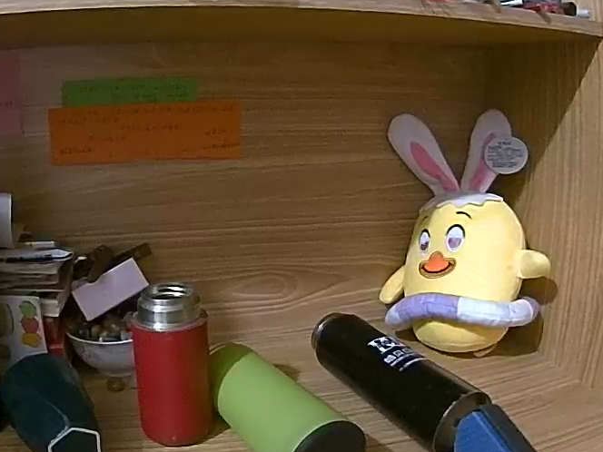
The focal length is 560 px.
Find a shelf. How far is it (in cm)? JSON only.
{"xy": [188, 14], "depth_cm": 39.6}
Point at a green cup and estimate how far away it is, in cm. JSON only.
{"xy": [283, 423], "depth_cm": 37.5}
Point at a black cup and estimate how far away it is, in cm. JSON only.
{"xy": [394, 381], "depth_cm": 43.8}
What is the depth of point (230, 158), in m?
0.613
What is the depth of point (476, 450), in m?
0.098
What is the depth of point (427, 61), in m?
0.619
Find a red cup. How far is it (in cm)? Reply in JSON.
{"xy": [171, 368], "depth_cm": 42.0}
